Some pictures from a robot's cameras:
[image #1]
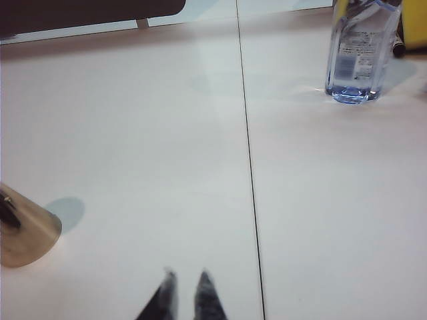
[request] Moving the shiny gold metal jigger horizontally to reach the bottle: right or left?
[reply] right
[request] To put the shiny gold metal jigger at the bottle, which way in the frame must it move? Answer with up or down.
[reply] up
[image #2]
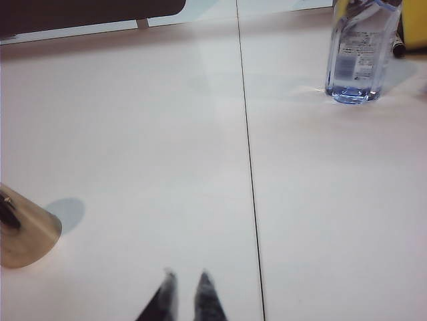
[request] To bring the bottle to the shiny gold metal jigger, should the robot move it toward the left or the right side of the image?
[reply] left
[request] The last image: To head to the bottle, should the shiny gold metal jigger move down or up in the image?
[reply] up
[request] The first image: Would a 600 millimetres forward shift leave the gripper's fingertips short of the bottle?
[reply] Nope.
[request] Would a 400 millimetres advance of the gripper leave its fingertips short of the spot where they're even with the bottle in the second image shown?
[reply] Nope.
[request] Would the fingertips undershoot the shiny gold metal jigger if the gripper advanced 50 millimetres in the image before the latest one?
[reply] Yep.
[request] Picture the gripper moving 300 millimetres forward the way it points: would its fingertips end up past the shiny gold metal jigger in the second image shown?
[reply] Yep.
